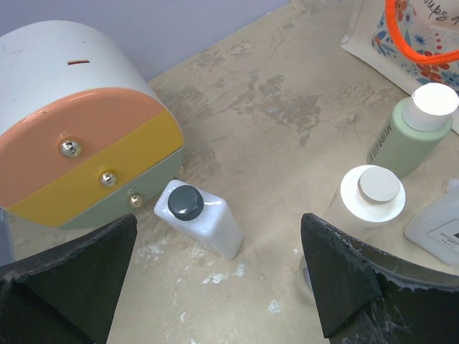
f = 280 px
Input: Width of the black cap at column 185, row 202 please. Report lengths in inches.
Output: 1.4 inches
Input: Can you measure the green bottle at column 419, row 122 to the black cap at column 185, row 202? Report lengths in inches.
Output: They're about 11.3 inches apart.
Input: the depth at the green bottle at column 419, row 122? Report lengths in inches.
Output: Depth: 12.9 inches.
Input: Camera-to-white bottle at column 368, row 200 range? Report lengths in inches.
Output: Around 11.4 inches.
